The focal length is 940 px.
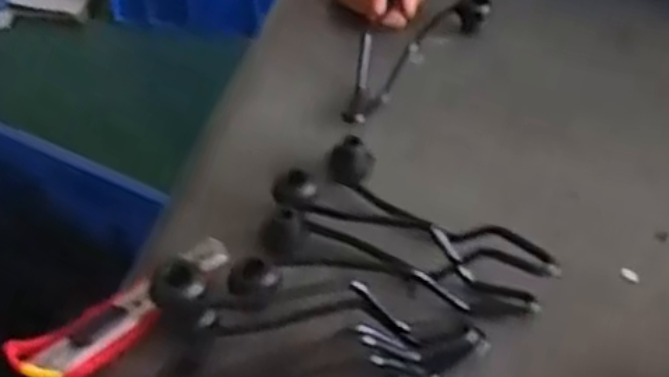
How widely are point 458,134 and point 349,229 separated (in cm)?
14.8

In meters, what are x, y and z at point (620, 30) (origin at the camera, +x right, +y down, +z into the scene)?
(0.262, -0.145, 0.862)

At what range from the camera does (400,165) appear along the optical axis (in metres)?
0.716

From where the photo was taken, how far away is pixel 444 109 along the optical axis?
77.4 centimetres

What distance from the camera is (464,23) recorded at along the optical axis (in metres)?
0.850

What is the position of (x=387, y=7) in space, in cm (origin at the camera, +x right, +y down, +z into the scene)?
(4.7, -16.0, 83.1)

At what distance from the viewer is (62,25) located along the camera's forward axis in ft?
7.366

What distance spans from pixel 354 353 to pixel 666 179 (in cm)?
31.0

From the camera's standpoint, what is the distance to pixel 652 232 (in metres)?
0.683

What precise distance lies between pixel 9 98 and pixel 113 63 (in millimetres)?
279

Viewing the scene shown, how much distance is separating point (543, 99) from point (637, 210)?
14.0 centimetres

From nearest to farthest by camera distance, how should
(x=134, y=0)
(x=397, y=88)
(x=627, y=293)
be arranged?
(x=627, y=293) < (x=397, y=88) < (x=134, y=0)

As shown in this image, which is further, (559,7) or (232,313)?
(559,7)

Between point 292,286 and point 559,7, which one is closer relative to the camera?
point 292,286

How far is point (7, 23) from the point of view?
215.0 cm

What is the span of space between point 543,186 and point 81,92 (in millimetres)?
1798

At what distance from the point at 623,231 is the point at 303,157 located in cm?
24.0

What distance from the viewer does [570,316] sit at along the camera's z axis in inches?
24.63

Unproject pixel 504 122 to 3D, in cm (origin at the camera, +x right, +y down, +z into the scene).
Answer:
(13.9, -5.4, 77.0)

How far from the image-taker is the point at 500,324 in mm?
621

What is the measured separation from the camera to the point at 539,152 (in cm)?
74.4

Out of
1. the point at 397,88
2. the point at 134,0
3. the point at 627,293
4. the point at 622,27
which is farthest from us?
the point at 134,0

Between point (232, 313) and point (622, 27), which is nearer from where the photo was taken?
point (232, 313)
